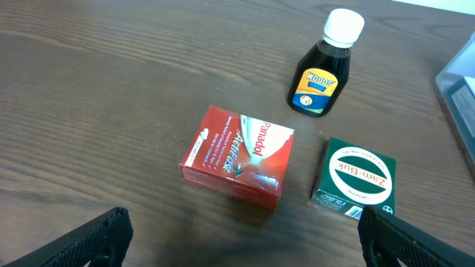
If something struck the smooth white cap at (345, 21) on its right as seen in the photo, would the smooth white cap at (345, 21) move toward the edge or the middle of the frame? The middle
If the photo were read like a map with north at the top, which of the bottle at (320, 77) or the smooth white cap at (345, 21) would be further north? The smooth white cap
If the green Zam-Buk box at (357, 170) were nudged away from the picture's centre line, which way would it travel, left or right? Right
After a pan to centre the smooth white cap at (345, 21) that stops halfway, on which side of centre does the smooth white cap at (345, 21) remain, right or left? Right
